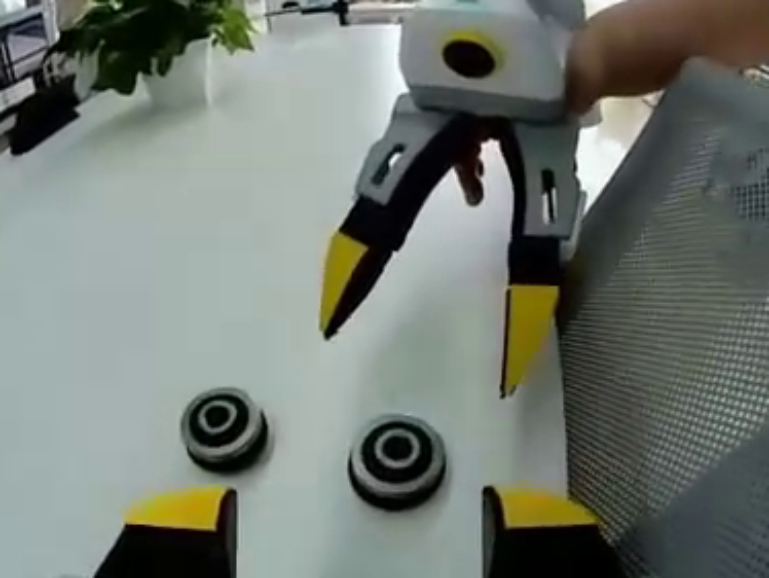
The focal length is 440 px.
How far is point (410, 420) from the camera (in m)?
0.194
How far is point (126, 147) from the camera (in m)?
0.584
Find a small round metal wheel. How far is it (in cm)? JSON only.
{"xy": [395, 461], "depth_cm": 17.6}
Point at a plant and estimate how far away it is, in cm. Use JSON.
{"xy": [144, 23], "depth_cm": 56.1}
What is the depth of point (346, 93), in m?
0.676
